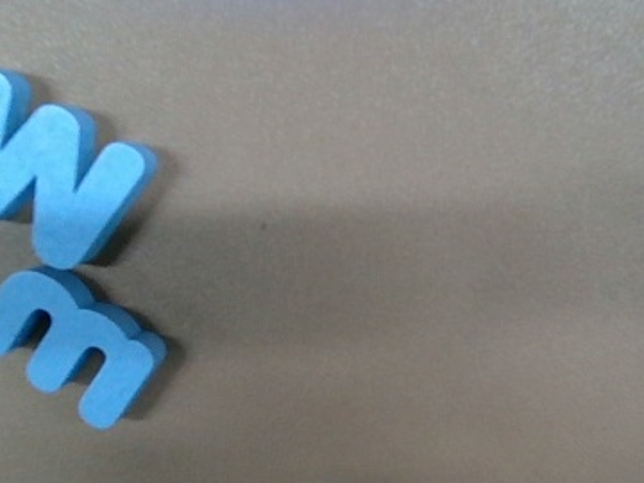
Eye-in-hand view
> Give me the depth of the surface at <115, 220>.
0.153 m
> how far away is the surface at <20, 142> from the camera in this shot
0.149 m
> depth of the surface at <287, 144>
0.148 m
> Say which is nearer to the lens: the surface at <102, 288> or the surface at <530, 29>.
The surface at <530, 29>
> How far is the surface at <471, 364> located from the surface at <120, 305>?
0.079 m
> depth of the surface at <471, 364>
0.149 m
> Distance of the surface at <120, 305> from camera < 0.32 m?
Yes
